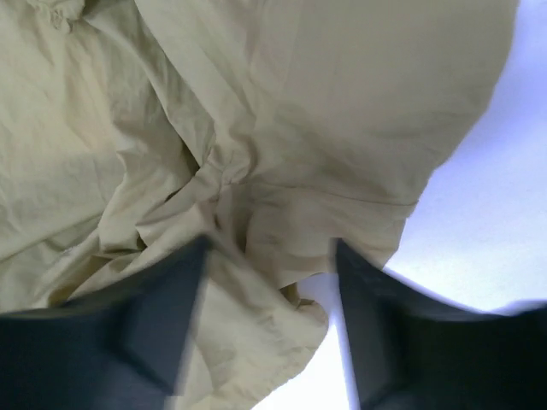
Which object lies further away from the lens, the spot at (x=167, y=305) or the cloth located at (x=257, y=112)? The cloth located at (x=257, y=112) is the more distant one.
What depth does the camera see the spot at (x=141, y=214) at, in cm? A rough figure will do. The depth is 18 centimetres.
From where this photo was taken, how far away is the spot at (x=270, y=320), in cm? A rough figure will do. I'd estimate 18 centimetres.
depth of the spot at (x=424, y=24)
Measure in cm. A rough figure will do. Roughly 15 centimetres from the viewpoint.
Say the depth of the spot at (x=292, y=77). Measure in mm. The depth is 159 millimetres.
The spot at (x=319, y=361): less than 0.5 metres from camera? yes
